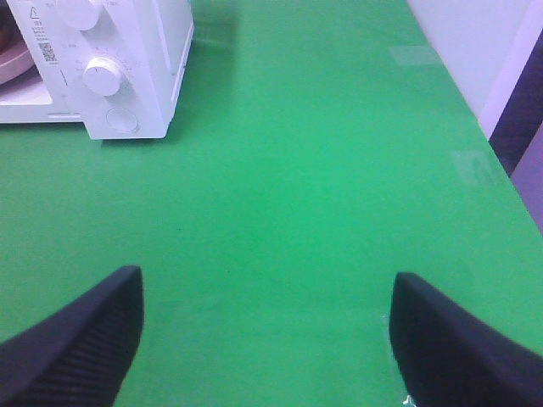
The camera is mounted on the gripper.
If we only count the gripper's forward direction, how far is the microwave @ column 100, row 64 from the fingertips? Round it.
14 inches
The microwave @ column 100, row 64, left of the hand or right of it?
left
